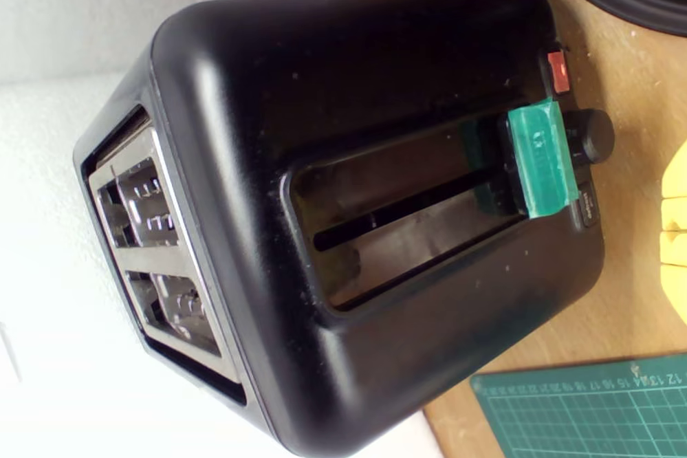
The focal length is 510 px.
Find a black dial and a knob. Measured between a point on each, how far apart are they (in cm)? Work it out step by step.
Black dial: pixel (589, 135), depth: about 32.2 cm
Knob: pixel (541, 158), depth: about 29.4 cm
Difference in the image plane: about 4.3 cm
Depth difference = 32.2 - 29.4 = 2.8 cm
Total distance = sqrt(difference in the image plane^2 + depth difference^2) = sqrt(4.3^2 + 2.8^2) = 5.1 cm
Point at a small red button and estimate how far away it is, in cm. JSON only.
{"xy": [559, 71], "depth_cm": 33.7}
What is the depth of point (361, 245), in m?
0.243
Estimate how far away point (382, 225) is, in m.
0.251
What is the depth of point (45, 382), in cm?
54.8
